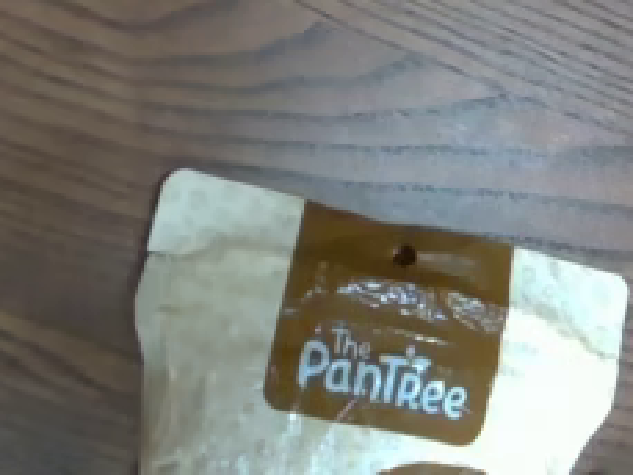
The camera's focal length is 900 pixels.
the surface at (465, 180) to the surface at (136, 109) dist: 109 millimetres.
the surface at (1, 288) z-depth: 287 millimetres.
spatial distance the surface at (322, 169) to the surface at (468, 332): 71 millimetres.
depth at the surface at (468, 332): 275 millimetres.
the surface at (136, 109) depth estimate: 287 millimetres.
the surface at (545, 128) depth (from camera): 299 millimetres.
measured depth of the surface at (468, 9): 295 millimetres.
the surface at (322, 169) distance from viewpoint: 293 millimetres.
